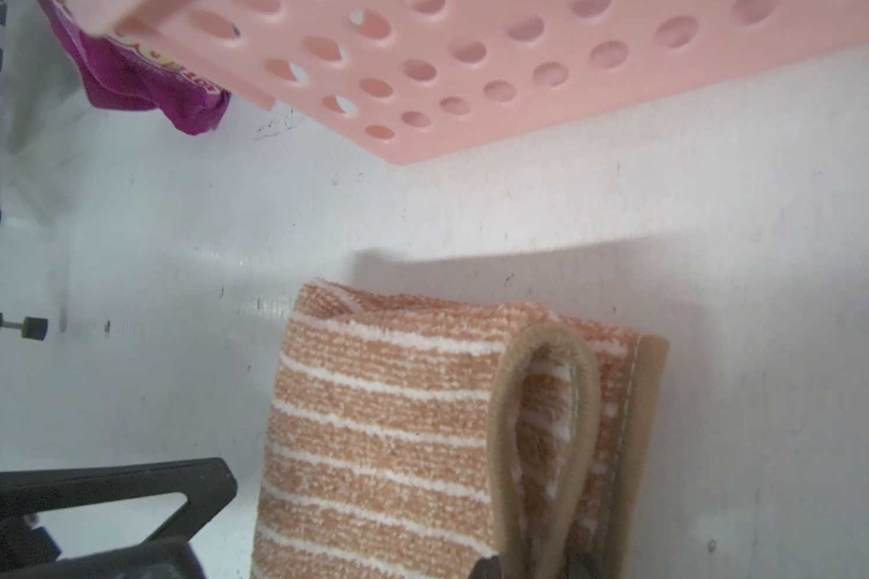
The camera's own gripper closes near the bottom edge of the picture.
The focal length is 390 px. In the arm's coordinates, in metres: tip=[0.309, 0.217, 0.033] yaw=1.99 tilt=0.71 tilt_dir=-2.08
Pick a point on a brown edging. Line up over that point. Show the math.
Brown edging: at (644, 442)
Where the gripper would land: (508, 566)
Gap right in the picture ≈ 0.030 m
Gap up in the picture ≈ 0.028 m
Picture right, in the arm's axes = (cos(yaw), sin(yaw)) = (cos(1.99), sin(1.99)) = (-0.407, 0.913)
Picture up, in the arm's axes = (-sin(yaw), cos(yaw)) = (-0.913, -0.407)
Move = gap right × picture right + gap up × picture up = 0.030 × (-0.407, 0.913) + 0.028 × (-0.913, -0.407) = (-0.038, 0.016) m
Target = tip + move = (0.309, 0.217) + (-0.038, 0.016) = (0.271, 0.233) m
Distance to move = √((-0.038)² + 0.016²) = 0.041 m
Lined up before moving (within 0.02 m)? 0.041 ≥ 0.02, so no
